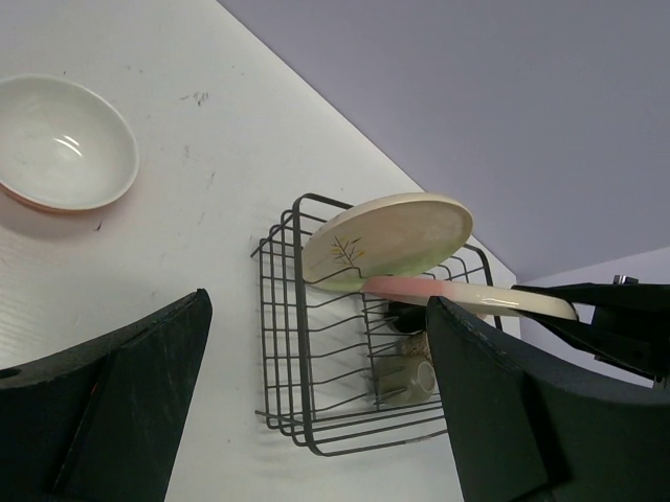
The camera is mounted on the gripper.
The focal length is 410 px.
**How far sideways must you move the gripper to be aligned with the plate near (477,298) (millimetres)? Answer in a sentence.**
The lateral offset of the plate near (477,298) from the gripper fingertips is 120 mm to the right.

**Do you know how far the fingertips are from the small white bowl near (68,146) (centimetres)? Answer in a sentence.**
The gap from the gripper tips to the small white bowl near (68,146) is around 33.8 cm.

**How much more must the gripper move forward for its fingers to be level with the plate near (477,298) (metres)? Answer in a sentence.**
Moving straight along its axis, the tool tip reaches the level of the plate near (477,298) after 0.101 m.

